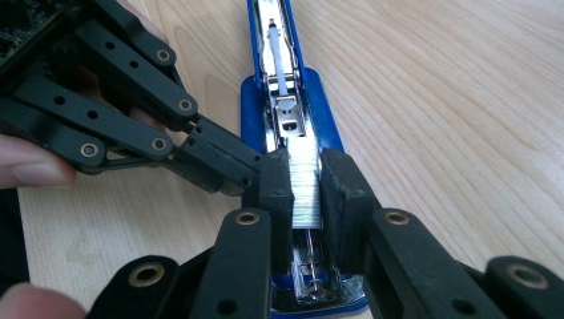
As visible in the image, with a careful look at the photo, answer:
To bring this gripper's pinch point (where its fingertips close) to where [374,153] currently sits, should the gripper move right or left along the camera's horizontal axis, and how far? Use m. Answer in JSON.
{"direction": "right", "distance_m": 0.042}

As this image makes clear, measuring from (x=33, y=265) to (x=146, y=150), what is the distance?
103 mm

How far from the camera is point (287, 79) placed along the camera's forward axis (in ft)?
0.482

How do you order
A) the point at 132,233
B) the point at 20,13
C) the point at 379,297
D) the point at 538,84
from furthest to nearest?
the point at 538,84, the point at 132,233, the point at 20,13, the point at 379,297

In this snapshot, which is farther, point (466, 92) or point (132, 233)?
point (466, 92)

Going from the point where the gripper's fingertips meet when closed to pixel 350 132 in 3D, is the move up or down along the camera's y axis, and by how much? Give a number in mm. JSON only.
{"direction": "up", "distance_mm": 22}

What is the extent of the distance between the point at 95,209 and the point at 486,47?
258mm

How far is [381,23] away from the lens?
8.06 inches

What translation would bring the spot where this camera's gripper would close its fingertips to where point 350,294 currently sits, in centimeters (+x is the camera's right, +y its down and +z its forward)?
(1.8, 4.7, 0.1)

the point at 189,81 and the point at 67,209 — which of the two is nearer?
the point at 67,209

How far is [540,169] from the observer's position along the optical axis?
148 millimetres

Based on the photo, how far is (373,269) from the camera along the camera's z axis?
70mm

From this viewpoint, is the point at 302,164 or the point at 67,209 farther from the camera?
the point at 67,209

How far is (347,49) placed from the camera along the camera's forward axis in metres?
0.195

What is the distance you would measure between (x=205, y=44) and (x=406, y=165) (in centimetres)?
15.7

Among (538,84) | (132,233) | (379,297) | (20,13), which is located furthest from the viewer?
(538,84)

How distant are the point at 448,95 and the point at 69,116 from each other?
7.44 inches

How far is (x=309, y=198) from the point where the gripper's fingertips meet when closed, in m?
0.021

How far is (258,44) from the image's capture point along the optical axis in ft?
0.523

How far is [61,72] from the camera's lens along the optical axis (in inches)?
4.37

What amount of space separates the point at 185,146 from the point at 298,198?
1.93 inches

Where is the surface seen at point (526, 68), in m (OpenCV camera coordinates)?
(0.152, -0.056, 0.178)

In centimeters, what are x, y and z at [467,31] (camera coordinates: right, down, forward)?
(12.7, -8.7, 19.6)

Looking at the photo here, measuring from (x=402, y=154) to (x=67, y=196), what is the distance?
0.187 m

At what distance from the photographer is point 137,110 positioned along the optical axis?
12.4cm

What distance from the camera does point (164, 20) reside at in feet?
0.731

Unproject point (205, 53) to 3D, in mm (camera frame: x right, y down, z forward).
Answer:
(-53, -74, 203)
